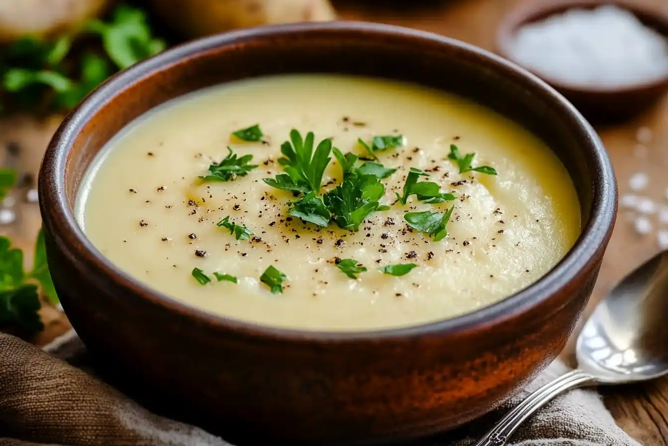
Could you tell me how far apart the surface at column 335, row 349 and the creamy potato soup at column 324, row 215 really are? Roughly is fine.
Approximately 63 millimeters.

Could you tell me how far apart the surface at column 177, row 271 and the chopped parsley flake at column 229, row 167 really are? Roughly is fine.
Approximately 45 millimeters.

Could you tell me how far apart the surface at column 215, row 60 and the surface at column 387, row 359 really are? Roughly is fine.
Approximately 141 millimeters.

